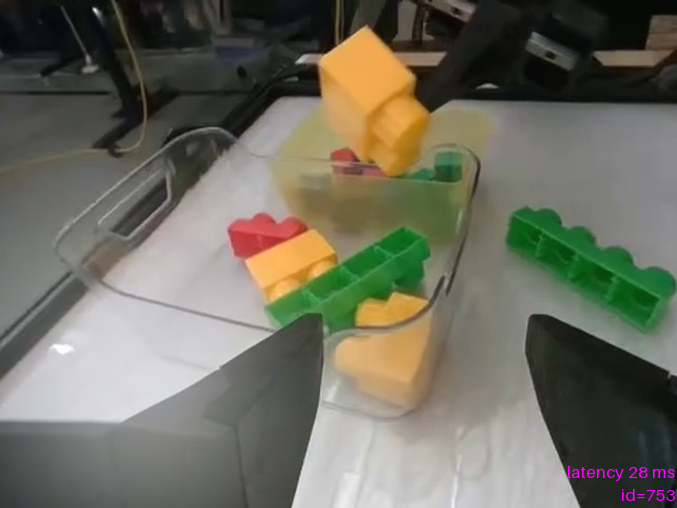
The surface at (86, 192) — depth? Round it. 2.6 metres
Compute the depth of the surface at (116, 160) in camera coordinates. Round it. 2.8 metres
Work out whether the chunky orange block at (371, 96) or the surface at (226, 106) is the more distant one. the surface at (226, 106)
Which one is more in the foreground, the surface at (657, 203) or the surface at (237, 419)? the surface at (237, 419)
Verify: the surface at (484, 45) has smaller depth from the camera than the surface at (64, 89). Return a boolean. true
